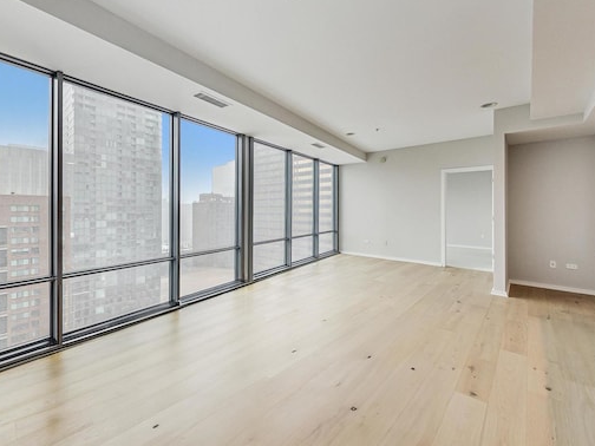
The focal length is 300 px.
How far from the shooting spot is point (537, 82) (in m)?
3.23

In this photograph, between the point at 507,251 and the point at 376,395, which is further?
the point at 507,251

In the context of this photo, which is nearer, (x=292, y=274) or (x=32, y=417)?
(x=32, y=417)

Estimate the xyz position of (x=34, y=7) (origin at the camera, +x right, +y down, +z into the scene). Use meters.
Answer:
(-1.72, -1.40, 1.82)

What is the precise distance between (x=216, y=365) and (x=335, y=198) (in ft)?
22.4

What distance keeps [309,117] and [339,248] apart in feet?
15.2

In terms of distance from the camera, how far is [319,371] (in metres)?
2.51

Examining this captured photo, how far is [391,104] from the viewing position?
14.9 ft

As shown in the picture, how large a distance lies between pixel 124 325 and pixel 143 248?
92cm

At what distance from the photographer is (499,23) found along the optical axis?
263 centimetres

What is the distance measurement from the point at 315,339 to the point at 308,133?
11.7ft

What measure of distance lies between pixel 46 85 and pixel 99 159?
0.79m

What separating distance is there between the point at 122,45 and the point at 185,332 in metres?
2.78

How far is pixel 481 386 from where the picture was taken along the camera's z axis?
239cm

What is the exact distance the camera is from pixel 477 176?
9985 millimetres

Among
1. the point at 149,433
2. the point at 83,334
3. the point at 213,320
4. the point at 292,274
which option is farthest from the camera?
the point at 292,274

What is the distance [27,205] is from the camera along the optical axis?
254cm

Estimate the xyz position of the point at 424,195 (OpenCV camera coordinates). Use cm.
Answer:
(297, -65, 744)

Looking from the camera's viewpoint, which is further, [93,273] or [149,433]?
[93,273]

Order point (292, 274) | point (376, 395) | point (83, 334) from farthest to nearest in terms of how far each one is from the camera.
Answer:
point (292, 274)
point (83, 334)
point (376, 395)

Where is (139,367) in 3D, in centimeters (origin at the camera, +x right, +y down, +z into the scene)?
(-134, 123, 242)

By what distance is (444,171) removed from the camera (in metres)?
7.14

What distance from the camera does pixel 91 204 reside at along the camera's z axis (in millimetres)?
3048
